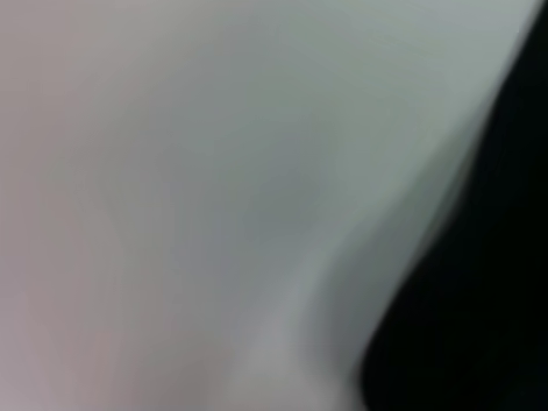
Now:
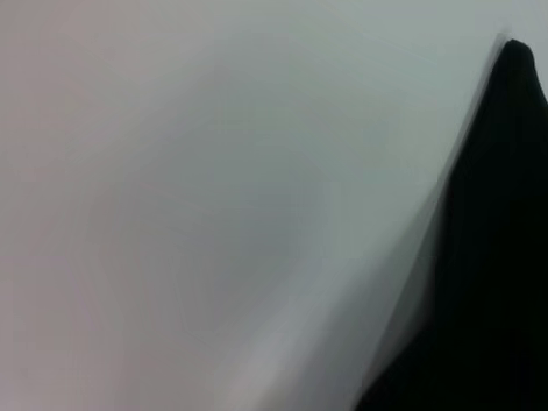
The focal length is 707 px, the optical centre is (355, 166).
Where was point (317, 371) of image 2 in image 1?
[366, 252]
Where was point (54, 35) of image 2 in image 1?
out of view
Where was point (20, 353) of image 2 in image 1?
[112, 185]
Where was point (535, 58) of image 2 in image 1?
out of view
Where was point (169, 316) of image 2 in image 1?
[242, 175]
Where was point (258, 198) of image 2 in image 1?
[327, 77]
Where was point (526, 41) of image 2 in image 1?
out of view
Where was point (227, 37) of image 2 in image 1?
out of view
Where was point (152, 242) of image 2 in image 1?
[232, 103]
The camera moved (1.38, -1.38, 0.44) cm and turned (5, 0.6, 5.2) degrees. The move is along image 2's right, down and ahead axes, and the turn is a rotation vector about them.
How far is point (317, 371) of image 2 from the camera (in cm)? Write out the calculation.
Match in image 1: (366, 252)
Lens distortion: small
With the camera's turn undone = (366, 252) rotated by (-5, -0.6, -5.2) degrees = (369, 314)
Disparity in y = 314 - 371 = -57 px
Pixels from centre = 314 - 166 = 148 px
Depth = (focal length · move down - pixels from centre · move ahead) / disparity = (707 · (-1.38) - 148 · 0.44) / (-57) = (-975.66 - 65.12) / (-57) = -1040.78 / (-57) = 18.3 cm
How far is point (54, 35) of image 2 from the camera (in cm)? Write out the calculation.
Match in image 1: out of view, so can't triangulate
Depth by eye ≈ 13.6 cm
